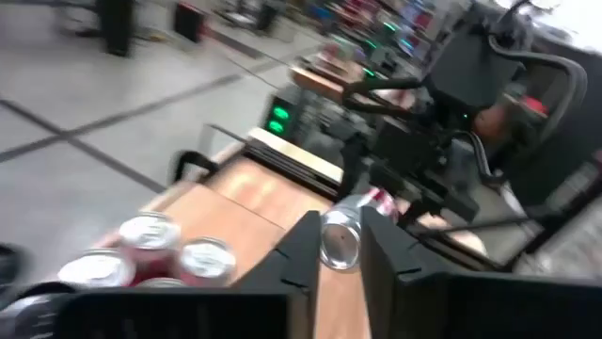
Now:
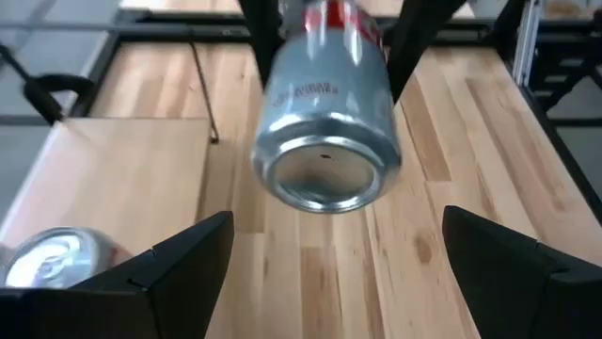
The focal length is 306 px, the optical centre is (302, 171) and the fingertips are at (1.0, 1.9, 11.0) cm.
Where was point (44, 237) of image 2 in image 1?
[203, 239]
